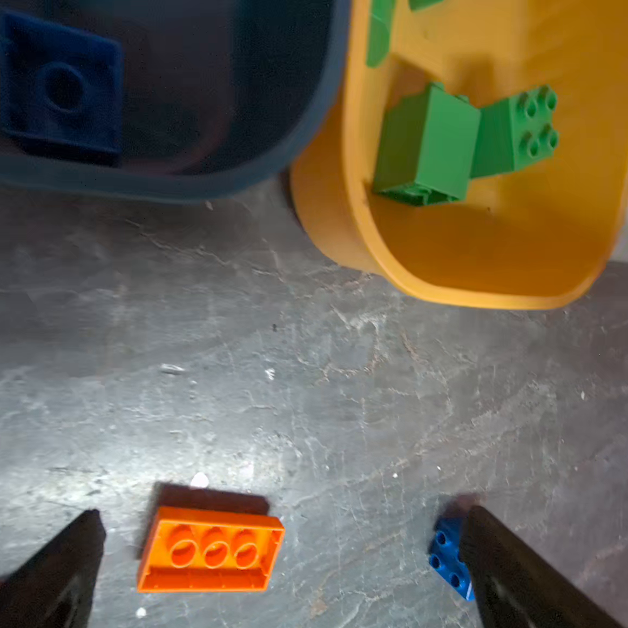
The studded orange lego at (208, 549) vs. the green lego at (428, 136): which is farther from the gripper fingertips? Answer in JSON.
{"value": "green lego"}
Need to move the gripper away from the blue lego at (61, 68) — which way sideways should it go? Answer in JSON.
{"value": "right"}
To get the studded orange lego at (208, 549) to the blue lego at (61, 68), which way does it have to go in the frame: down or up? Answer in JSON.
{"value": "up"}
